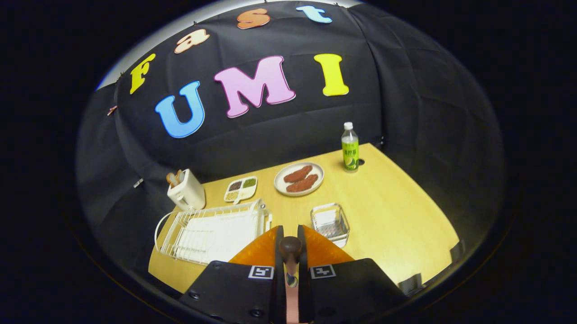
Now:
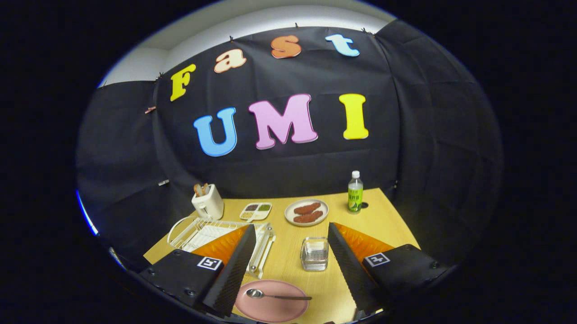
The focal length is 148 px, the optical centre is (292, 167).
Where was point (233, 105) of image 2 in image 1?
[196, 79]
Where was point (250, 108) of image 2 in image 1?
[216, 77]
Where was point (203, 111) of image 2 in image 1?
[164, 93]
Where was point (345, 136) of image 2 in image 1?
[325, 92]
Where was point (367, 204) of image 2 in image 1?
[363, 161]
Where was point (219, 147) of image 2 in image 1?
[186, 126]
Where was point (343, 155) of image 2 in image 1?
[326, 112]
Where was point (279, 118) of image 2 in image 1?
[249, 81]
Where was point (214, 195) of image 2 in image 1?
[190, 182]
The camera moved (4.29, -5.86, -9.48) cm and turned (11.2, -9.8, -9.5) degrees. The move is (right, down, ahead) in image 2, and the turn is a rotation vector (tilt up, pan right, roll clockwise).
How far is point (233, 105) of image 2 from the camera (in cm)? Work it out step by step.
Same point in image 1: (196, 79)
Lens distortion: too large to triangulate
Estimated depth ~ 76.1 cm
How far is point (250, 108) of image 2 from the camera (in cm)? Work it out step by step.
Same point in image 1: (216, 77)
Lens distortion: too large to triangulate
Estimated depth ~ 76.4 cm
